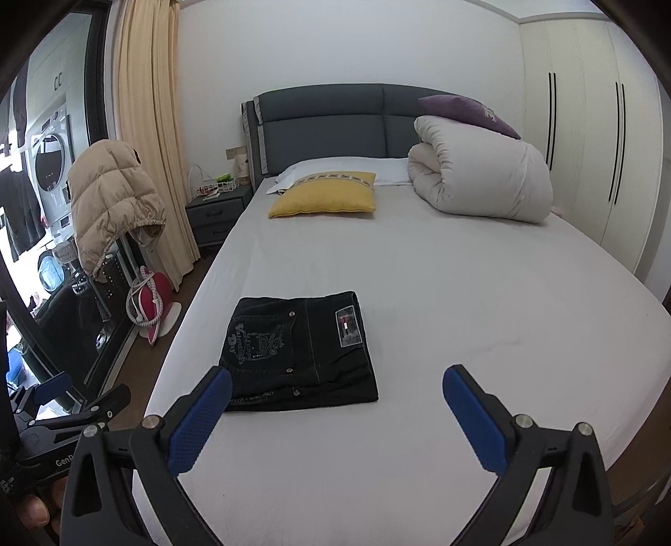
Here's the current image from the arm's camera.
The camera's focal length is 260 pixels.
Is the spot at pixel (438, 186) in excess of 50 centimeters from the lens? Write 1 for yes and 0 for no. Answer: 1
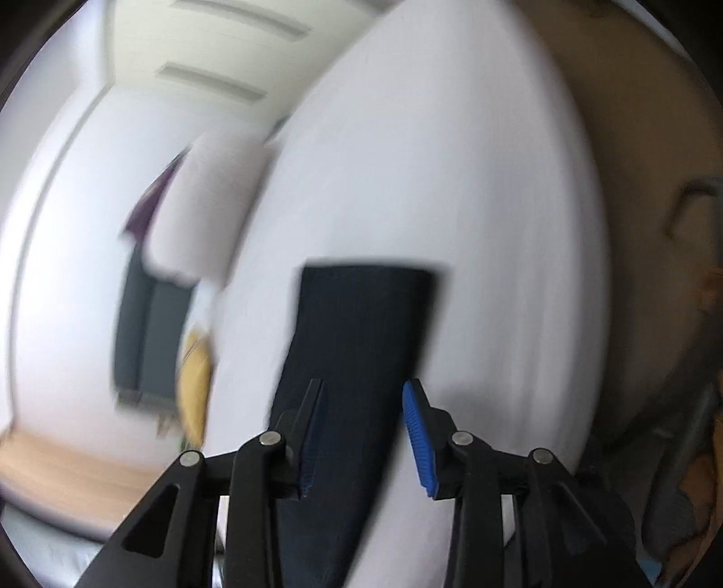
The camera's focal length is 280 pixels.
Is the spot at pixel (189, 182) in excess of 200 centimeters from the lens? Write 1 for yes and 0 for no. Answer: 0
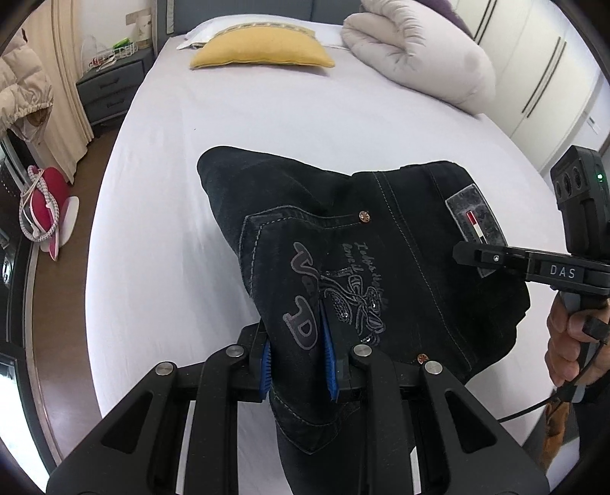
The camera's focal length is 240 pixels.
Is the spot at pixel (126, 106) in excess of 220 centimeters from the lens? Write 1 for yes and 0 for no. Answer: 0
